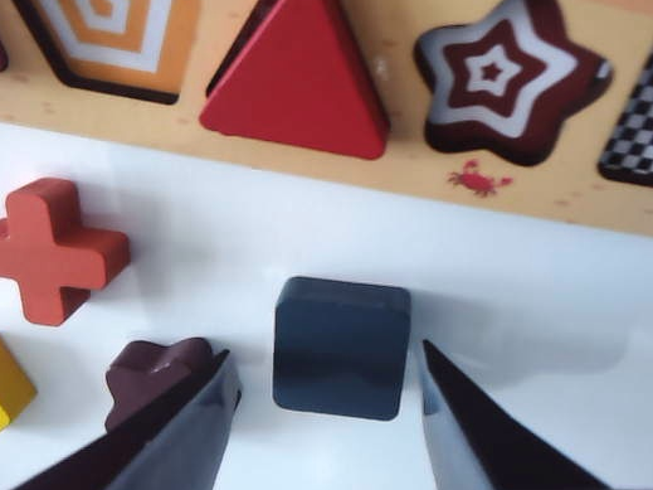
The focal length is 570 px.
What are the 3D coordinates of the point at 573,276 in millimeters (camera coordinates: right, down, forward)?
(58, 7, 131)

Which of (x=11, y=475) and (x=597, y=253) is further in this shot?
(x=11, y=475)

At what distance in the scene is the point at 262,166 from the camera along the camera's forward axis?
12.4cm

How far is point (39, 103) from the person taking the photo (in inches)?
4.84

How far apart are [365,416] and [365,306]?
1.20 inches

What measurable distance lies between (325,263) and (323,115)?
0.145ft

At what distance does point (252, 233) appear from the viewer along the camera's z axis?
13.7cm

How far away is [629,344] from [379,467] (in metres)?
0.076

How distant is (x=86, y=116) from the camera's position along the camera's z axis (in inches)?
4.85

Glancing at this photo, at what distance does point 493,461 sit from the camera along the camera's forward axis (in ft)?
0.279

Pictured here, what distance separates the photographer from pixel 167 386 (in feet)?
0.476

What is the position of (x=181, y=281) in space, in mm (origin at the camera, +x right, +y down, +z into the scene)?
(-36, 9, 146)

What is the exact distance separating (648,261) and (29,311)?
0.145 meters

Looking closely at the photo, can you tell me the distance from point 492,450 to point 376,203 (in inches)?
2.40

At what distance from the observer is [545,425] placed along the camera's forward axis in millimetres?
150

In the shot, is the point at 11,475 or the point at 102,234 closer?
the point at 102,234

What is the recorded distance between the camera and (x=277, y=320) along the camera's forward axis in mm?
133

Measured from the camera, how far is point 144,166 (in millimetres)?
134

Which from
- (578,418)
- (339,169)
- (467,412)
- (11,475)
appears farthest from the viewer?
(11,475)

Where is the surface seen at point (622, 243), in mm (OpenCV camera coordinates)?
(67, 0, 126)

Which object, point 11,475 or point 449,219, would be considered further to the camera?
point 11,475

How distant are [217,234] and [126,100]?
0.036 metres

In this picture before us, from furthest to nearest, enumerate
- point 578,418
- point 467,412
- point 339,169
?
1. point 578,418
2. point 339,169
3. point 467,412
